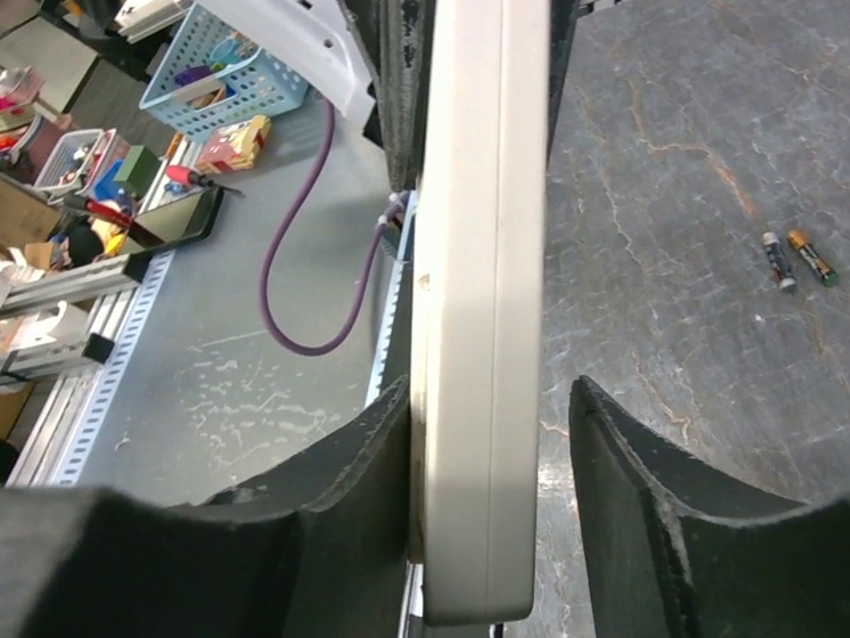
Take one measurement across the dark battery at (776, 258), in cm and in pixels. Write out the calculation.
True size ≈ 4.2 cm
Edge pixels: (765, 233), (791, 291)
Size in the image = sqrt((791 - 765)^2 + (291 - 233)^2) = 64 px
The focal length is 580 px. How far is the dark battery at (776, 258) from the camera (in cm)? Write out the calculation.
Distance = focal length * true size / size in the image = 580 * 4.2 / 64 = 38.1 cm
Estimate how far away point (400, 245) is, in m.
0.53
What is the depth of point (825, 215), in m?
0.37
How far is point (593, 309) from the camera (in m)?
0.41
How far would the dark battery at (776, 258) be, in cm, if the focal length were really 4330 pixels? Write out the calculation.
Distance = focal length * true size / size in the image = 4330 * 4.2 / 64 = 284.2 cm
